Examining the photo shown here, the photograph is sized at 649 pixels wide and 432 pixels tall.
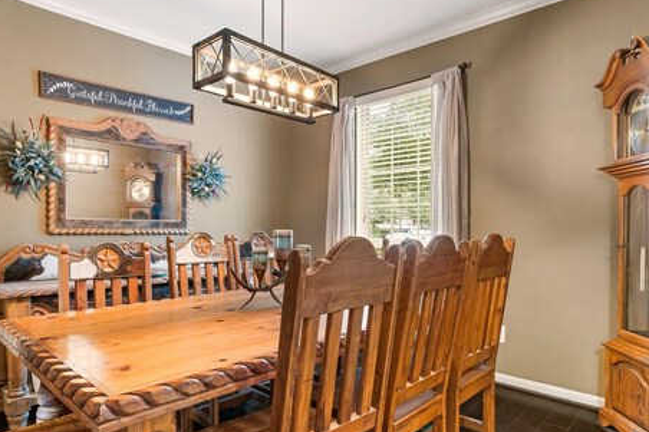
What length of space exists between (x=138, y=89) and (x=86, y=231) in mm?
1268

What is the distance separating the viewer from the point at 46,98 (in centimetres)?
289

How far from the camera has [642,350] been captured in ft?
7.44

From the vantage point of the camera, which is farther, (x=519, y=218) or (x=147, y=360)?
(x=519, y=218)

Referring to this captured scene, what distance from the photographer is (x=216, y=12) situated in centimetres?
320

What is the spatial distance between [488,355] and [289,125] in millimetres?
3342

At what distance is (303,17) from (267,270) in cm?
228

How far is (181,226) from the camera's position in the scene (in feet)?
11.9

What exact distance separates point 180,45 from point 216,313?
280cm

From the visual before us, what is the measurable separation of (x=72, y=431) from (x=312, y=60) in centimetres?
381

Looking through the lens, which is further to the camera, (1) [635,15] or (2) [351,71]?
(2) [351,71]

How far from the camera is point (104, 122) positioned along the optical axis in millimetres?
3150

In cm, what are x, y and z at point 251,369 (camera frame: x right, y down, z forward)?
(-23, 47, 123)

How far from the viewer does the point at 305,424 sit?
111 centimetres

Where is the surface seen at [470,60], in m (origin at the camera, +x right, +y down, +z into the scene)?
(1.18, -1.26, 3.43)

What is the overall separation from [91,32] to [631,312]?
4.17 m

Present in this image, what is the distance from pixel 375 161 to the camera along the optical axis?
13.3 feet

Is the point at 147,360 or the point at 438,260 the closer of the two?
the point at 147,360

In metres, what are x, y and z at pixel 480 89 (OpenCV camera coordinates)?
(1.24, -1.01, 3.36)

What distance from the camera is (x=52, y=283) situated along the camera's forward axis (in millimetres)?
2564

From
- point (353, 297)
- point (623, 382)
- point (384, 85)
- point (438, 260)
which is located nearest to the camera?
point (353, 297)

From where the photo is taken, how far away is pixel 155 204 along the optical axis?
11.4ft

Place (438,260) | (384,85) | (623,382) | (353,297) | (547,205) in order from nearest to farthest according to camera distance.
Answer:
(353,297)
(438,260)
(623,382)
(547,205)
(384,85)
